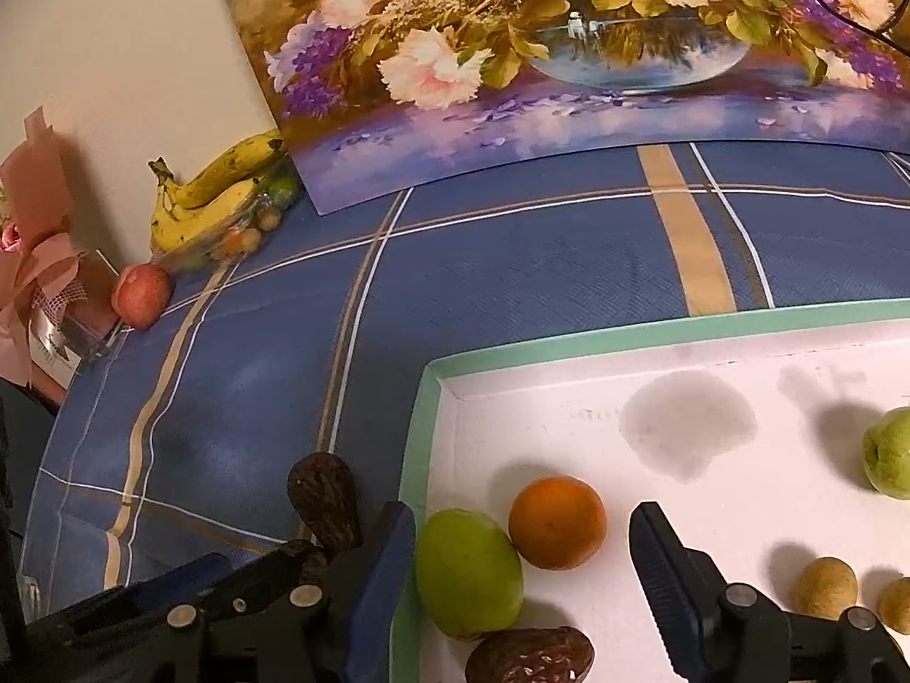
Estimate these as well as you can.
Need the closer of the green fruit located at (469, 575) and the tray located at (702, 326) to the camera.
The green fruit
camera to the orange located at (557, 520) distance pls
14.9 cm
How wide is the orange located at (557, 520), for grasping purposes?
3.6 cm
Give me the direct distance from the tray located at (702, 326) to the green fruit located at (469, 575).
13.8 cm
